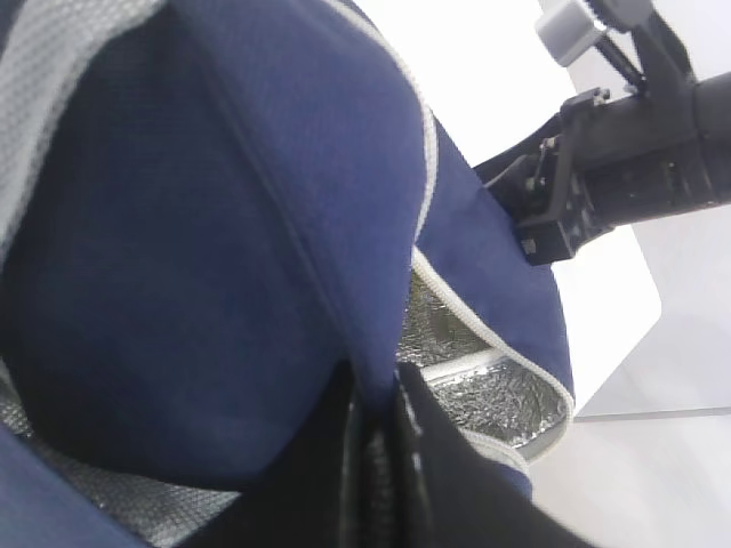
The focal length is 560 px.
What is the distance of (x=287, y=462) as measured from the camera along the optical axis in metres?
0.079

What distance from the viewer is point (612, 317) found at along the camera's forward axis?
0.681 meters

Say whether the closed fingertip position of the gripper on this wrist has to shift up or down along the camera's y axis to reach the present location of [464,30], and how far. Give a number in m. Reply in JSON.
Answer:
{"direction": "up", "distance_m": 0.282}

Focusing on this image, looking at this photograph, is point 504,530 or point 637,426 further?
point 637,426

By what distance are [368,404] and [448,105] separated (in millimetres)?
503

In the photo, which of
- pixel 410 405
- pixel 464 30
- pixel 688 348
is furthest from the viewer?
pixel 688 348

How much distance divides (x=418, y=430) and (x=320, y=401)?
0.019 m

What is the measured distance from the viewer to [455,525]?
6.4cm

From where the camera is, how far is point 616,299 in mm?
696

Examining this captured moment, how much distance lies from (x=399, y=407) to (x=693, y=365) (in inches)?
35.68

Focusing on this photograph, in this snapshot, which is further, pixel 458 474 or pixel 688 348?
pixel 688 348

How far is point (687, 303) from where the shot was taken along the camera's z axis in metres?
0.836

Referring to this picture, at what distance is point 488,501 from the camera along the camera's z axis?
7.0 cm

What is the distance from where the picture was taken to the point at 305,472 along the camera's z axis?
0.077 meters

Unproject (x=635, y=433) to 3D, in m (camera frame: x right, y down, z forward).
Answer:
(0.443, 0.293, 0.931)

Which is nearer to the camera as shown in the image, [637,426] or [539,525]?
[539,525]

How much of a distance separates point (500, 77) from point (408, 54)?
153 mm

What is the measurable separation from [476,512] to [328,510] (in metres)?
0.018

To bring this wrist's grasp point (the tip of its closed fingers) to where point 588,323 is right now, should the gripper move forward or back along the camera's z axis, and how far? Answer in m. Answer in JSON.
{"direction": "forward", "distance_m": 0.521}

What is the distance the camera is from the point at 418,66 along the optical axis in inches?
21.63

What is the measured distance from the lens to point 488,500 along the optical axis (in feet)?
0.229

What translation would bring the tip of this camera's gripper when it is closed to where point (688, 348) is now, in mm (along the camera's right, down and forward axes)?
(479, 105, 728)

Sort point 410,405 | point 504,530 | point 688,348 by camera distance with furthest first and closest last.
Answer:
point 688,348
point 410,405
point 504,530

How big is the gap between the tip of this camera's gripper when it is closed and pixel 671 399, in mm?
914

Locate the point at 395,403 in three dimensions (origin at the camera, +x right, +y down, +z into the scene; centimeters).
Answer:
(0.5, 2.6, 9.9)

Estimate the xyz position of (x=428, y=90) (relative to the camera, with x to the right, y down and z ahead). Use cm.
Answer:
(6.2, -16.1, 55.1)
